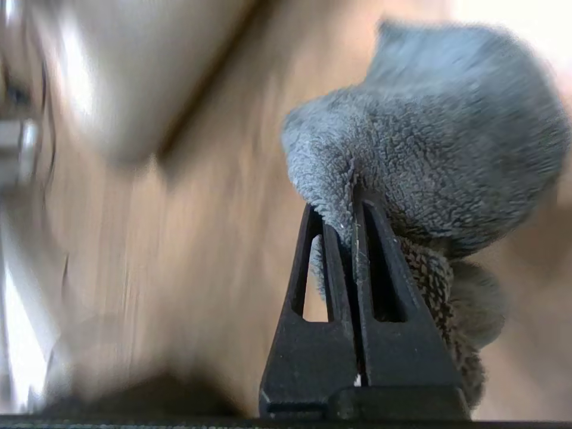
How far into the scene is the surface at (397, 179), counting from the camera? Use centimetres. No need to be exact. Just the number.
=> 13
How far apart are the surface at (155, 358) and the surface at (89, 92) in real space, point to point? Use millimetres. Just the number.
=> 466
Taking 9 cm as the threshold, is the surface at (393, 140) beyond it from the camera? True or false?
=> True.
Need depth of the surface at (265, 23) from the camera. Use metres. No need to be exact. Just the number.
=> 0.38
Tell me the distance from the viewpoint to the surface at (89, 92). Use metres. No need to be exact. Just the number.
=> 0.43
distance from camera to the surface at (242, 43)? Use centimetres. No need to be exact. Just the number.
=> 41
